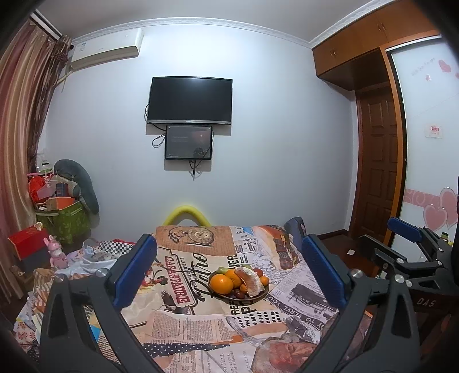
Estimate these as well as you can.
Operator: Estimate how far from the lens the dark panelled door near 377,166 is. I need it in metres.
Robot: 1.53
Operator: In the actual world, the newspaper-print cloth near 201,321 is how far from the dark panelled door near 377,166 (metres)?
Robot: 2.23
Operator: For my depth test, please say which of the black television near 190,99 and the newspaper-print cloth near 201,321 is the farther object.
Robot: black television
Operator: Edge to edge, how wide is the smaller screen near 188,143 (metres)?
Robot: 0.38
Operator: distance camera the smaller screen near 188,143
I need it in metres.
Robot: 1.39
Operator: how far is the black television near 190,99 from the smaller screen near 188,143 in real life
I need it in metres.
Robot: 0.38
